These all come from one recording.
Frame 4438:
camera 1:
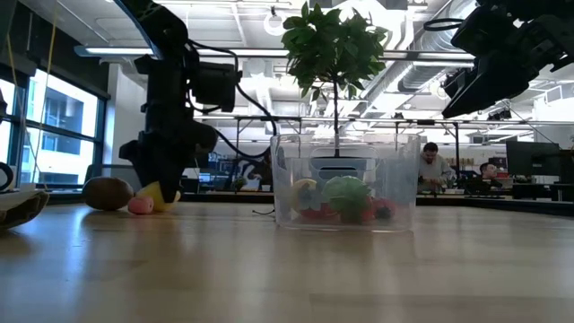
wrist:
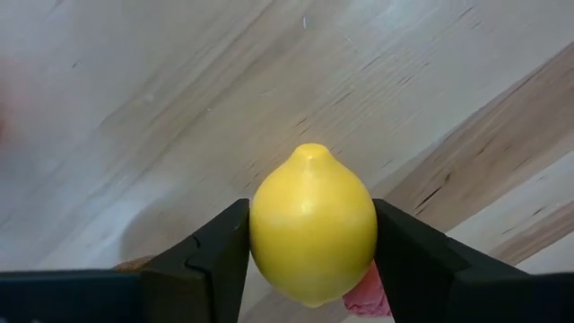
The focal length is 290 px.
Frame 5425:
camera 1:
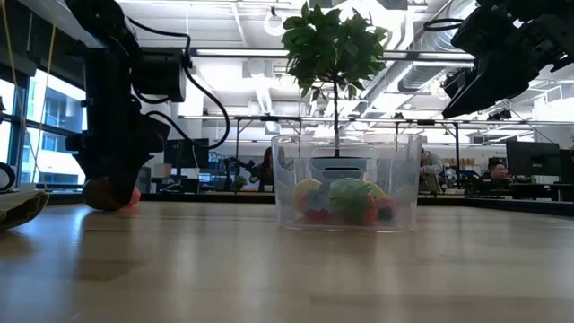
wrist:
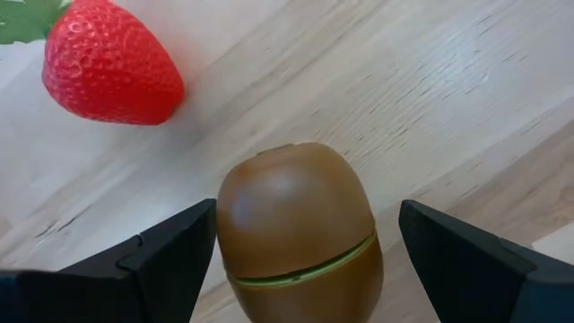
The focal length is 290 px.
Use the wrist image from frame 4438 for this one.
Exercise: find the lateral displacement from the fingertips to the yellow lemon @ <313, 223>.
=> Left: 3 mm.
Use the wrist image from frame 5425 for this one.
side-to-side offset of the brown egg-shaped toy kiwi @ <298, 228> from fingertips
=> Left: 7 mm.
